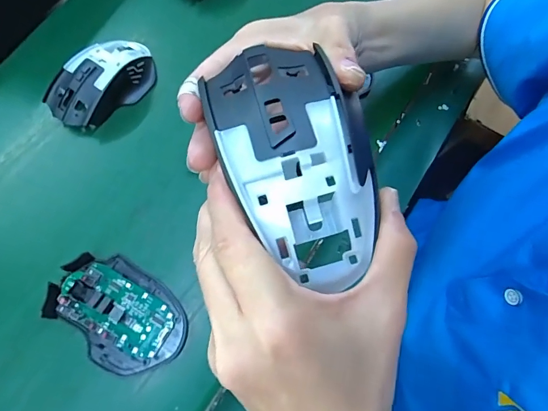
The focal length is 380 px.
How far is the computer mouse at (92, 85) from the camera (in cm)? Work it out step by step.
Endpoints: (52, 115), (150, 52)
Real size ≈ 11.9 cm
Size in pixels = √((150 − 52)² + (115 − 52)²) = 117 px
Depth = focal length × real size / size in pixels = 380 × 11.9 / 117 = 38.6 cm
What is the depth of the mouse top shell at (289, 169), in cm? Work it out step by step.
Endpoints: (259, 45), (342, 292)
Real size ≈ 11.4 cm
Size in pixels = √((342 − 259)² + (292 − 45)²) = 261 px
Depth = focal length × real size / size in pixels = 380 × 11.4 / 261 = 16.6 cm
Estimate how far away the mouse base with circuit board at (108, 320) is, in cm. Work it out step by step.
Endpoints: (63, 265), (171, 360)
Real size ≈ 11.8 cm
Size in pixels = √((171 − 63)² + (360 − 265)²) = 144 px
Depth = focal length × real size / size in pixels = 380 × 11.8 / 144 = 31.1 cm
